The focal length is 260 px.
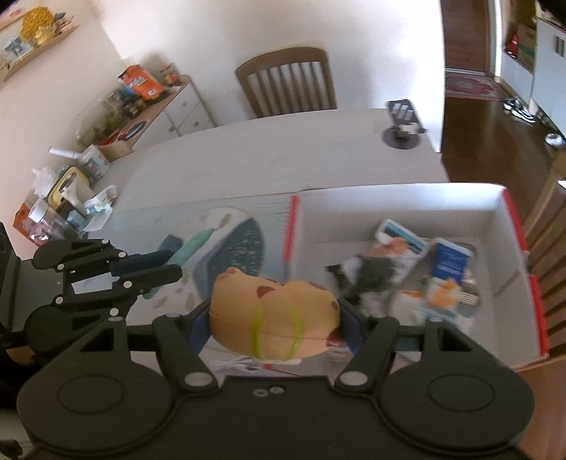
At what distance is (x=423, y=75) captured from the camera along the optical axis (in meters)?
0.860

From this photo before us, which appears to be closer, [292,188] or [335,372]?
[335,372]

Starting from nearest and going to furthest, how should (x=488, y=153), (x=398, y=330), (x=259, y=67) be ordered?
(x=398, y=330)
(x=259, y=67)
(x=488, y=153)

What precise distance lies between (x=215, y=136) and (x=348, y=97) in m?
0.746

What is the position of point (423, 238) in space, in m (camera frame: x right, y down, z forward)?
(0.191, -0.012, 0.334)

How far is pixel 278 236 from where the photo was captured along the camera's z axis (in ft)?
1.341

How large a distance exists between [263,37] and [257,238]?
3.214 ft

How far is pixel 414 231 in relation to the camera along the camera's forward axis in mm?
330

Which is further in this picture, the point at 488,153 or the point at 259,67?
the point at 488,153

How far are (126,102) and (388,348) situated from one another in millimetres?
1360

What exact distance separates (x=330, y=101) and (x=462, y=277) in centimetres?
102.7

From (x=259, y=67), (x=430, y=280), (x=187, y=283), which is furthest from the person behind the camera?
(x=259, y=67)

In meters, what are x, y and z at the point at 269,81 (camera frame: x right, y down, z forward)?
(-0.078, -0.748, 1.030)

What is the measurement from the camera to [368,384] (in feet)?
0.181

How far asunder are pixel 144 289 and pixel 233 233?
0.253 metres

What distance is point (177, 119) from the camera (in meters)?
1.039

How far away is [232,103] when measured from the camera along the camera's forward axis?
1.157 metres

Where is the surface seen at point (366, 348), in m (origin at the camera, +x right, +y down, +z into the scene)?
(0.024, 0.030, 0.071)

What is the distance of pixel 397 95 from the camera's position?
98.8 centimetres

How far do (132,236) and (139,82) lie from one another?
2.979 ft

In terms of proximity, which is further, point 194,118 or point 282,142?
point 194,118

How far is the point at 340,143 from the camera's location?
20.25 inches

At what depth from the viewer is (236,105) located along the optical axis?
116.7 centimetres
